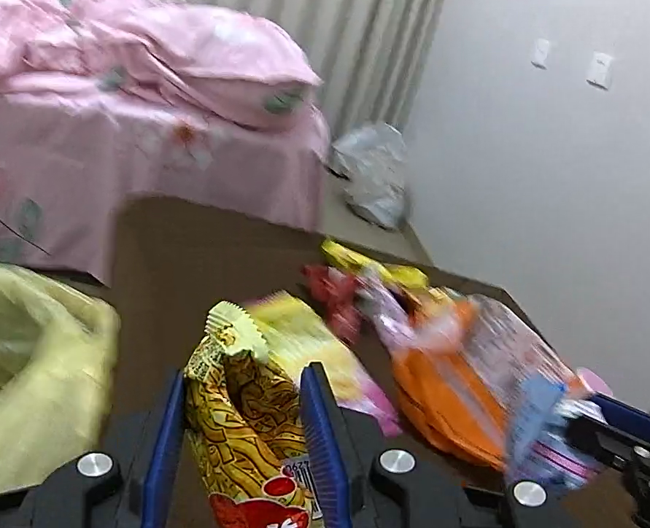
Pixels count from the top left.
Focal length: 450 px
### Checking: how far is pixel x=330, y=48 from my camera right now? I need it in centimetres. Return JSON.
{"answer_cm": 212.6}

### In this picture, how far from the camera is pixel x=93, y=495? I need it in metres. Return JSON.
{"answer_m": 0.062}

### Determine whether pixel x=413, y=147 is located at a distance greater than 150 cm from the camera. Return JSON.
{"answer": true}

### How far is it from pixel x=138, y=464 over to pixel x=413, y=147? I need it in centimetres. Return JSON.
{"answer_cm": 220.5}

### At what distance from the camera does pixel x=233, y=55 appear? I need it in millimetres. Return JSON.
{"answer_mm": 492}

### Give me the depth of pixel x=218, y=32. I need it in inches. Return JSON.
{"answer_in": 19.8}

